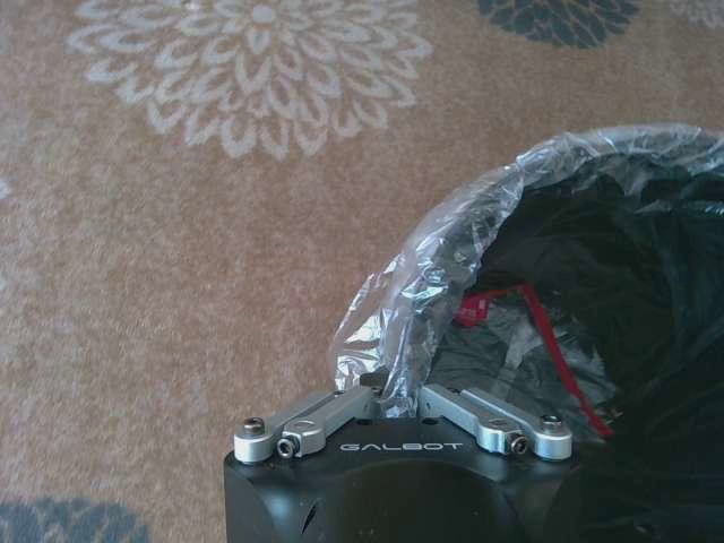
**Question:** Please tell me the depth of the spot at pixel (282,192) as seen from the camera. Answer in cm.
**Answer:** Roughly 49.9 cm from the viewpoint.

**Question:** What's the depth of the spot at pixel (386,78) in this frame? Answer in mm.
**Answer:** Close to 582 mm.

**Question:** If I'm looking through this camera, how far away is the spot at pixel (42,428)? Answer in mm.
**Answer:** Close to 380 mm.

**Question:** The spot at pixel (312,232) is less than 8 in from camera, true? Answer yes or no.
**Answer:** No.

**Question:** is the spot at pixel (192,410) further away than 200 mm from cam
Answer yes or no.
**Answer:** Yes.

